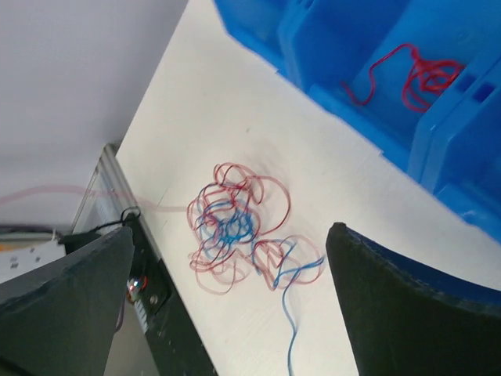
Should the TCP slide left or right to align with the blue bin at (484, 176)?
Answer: right
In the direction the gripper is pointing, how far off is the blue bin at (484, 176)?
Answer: 9.5 centimeters
